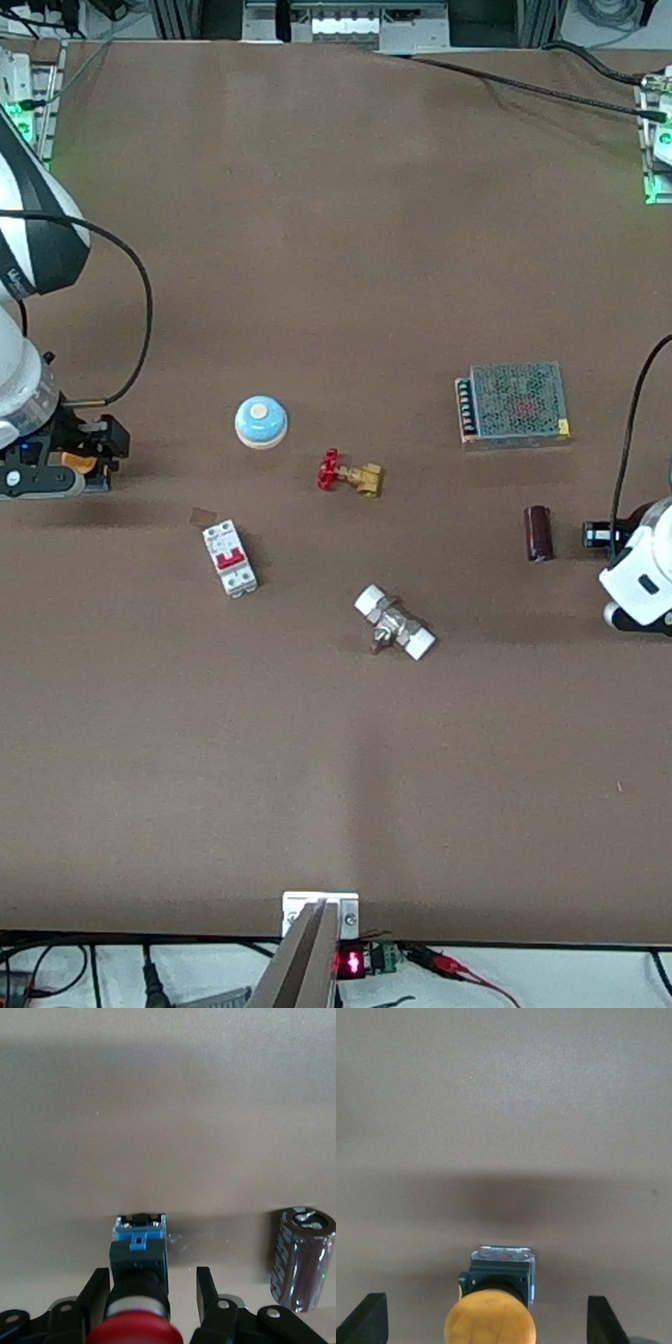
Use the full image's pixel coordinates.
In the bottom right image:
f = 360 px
(1) Estimate the gripper-frame move that brings the fingertips to the yellow button at (491,1332). Answer in a sentence.
Solution: To land the fingertips on the yellow button at (491,1332), translate the gripper 0.1 centimetres right, 0.3 centimetres down and 1.8 centimetres back.
